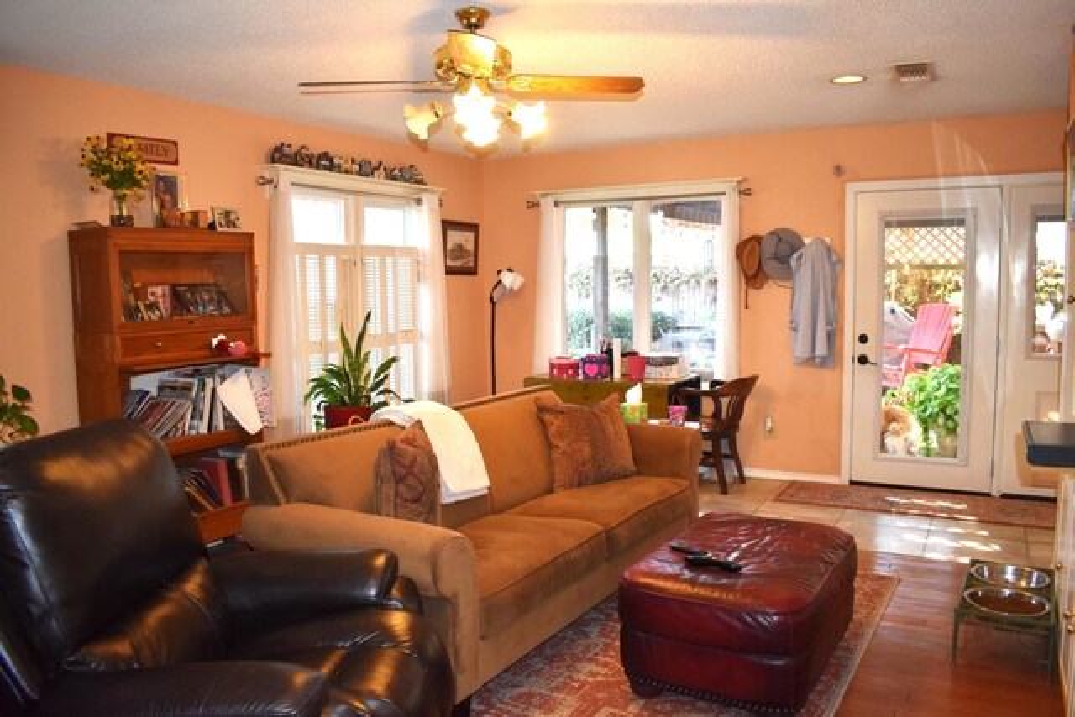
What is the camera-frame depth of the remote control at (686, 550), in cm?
315.8
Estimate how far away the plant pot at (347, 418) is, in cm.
488.7
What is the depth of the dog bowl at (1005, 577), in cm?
344.3
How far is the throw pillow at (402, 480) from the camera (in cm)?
316.2
